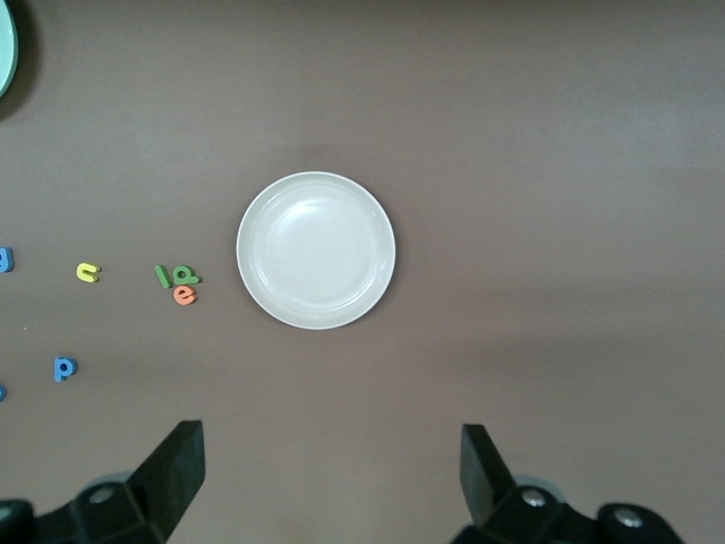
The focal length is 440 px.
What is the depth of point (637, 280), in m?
0.577
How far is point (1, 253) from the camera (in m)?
0.570
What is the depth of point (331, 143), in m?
0.550
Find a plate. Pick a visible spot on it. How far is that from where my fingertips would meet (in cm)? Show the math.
Where the fingertips would meet: at (336, 433), depth ≈ 16.4 cm
Plate: at (315, 240), depth ≈ 56.7 cm
Forward = object depth - fingertip depth = 56.7 - 16.4 = 40.3 cm
Right of the fingertips ≈ -5.4 cm
Down from the fingertips ≈ -10.2 cm
Distance = √(forward² + right² + down²) = √(40.3² + (-5.4)² + (-10.2)²) = 41.9 cm
